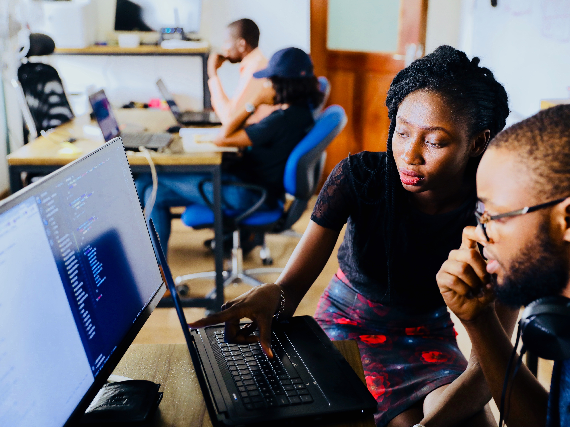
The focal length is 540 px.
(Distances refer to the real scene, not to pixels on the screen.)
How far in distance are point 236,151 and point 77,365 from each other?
69.1 inches

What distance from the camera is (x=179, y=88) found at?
4.14m

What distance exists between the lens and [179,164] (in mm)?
2191

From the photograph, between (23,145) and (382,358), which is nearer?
(382,358)

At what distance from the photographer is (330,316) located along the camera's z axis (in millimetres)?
1327

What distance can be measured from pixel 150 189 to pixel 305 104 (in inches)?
30.9

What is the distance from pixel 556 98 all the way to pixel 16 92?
282 centimetres

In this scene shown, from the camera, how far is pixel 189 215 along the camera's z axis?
2.32 metres

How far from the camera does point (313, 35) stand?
149 inches

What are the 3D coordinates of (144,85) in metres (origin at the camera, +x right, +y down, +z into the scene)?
(-1.07, -0.98, 4.14)

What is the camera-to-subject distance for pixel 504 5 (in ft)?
8.33

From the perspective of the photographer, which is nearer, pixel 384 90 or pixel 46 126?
pixel 46 126

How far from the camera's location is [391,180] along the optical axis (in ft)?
3.94

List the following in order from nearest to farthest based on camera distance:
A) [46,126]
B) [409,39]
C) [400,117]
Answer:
[400,117]
[46,126]
[409,39]

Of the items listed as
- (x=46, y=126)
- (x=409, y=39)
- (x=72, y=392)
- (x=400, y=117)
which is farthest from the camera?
(x=409, y=39)

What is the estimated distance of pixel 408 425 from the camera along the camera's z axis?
1.03 m

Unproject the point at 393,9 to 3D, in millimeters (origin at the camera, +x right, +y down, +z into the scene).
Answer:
(715, -1345, 3565)

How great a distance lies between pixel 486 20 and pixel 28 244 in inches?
109

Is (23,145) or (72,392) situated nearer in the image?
(72,392)

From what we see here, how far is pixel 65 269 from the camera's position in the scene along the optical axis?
0.67 metres

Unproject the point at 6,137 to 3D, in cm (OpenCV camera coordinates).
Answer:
(-190, -52, 366)

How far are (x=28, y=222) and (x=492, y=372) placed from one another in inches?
29.2

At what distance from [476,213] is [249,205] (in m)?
1.61
